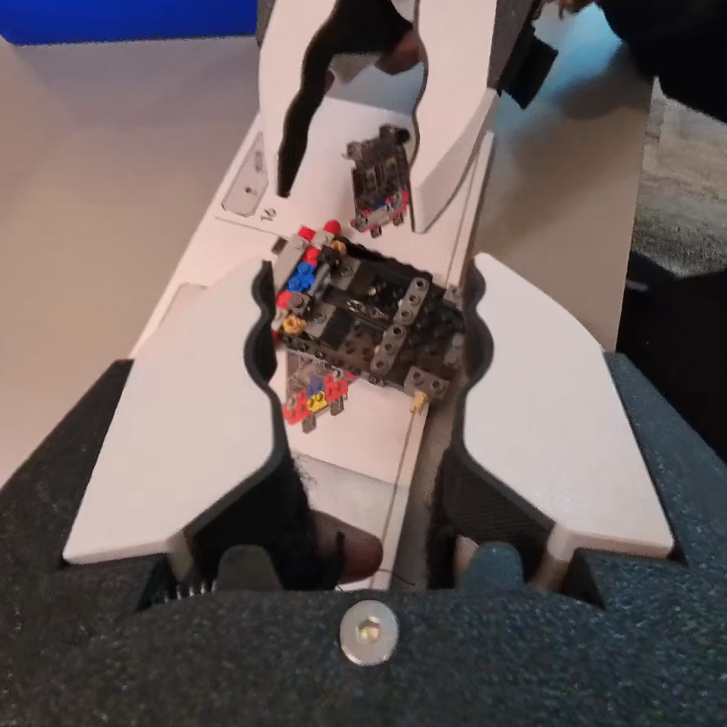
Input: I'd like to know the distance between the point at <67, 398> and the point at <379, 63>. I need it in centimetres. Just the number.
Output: 19.7
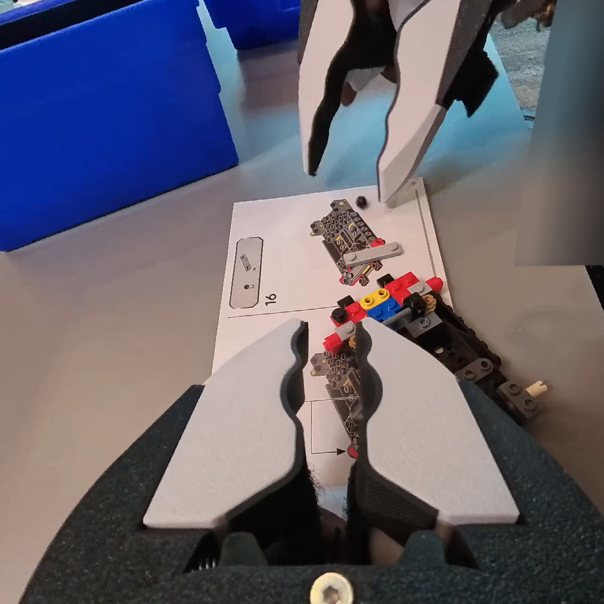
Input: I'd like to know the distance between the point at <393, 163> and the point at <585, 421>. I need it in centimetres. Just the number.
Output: 15.9
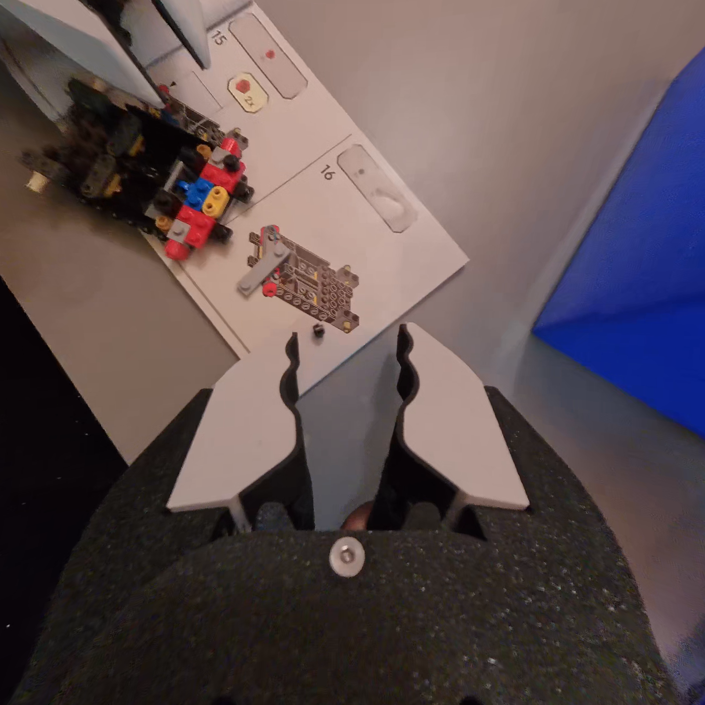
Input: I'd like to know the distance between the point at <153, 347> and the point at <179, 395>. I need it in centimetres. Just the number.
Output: 2.8
